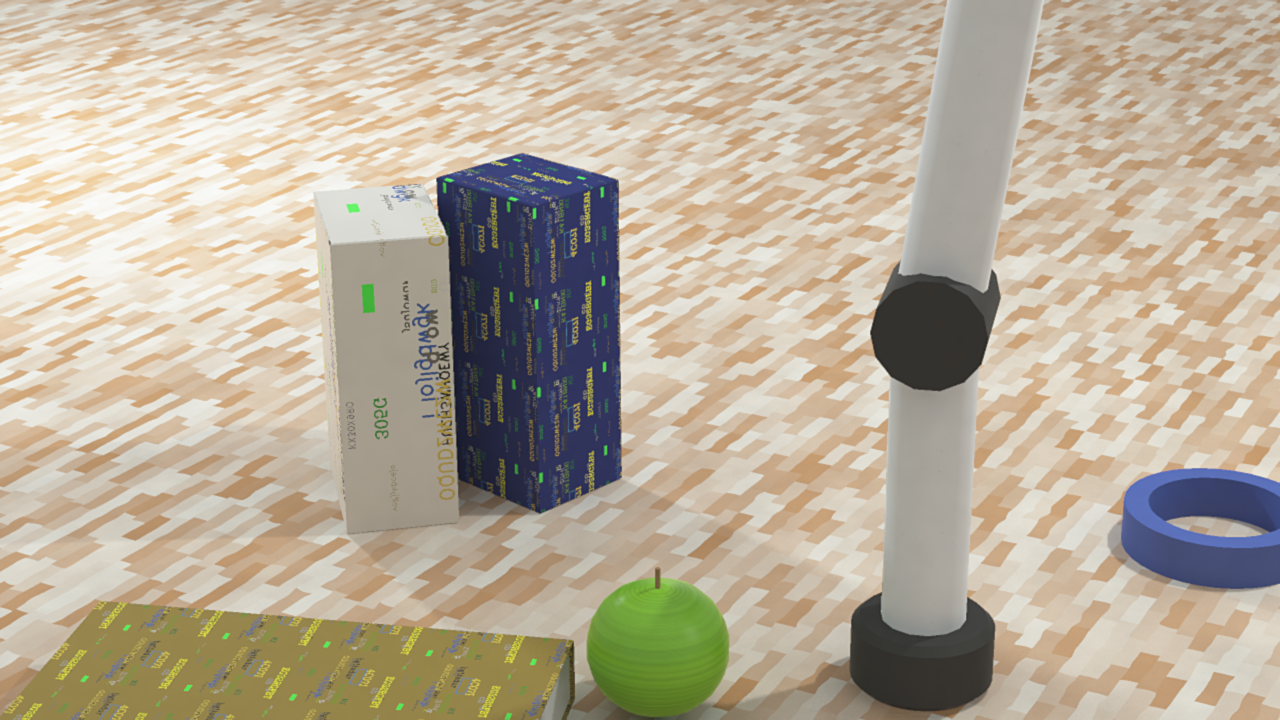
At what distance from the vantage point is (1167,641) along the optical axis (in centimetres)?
114.2

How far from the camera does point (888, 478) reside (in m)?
1.063

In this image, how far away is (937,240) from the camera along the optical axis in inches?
39.55

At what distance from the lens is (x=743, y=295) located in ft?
5.325

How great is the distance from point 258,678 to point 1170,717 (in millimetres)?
429

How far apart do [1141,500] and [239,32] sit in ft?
4.635

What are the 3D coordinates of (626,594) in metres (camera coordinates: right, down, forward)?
(-0.006, 0.110, 1.062)

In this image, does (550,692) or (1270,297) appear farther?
(1270,297)

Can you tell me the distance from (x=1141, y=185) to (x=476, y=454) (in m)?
0.777

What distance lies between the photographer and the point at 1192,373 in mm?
1478

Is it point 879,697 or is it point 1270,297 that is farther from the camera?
point 1270,297

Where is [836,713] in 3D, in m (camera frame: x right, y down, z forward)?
(0.094, 0.168, 1.078)

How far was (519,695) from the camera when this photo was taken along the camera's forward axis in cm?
103.2

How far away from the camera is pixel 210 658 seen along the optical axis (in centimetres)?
106.6

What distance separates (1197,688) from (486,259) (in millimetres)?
445

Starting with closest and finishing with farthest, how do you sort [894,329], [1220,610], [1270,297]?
[894,329]
[1220,610]
[1270,297]

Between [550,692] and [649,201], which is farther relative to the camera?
[649,201]

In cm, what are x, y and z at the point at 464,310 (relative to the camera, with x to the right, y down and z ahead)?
(-9.9, -2.8, 128.2)

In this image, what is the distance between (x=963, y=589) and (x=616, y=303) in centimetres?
30.3

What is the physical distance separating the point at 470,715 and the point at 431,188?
2.988ft

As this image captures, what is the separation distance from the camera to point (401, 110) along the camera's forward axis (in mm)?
2098

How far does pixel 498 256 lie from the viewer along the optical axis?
124.9cm

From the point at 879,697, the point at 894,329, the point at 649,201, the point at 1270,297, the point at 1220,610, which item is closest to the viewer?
the point at 894,329
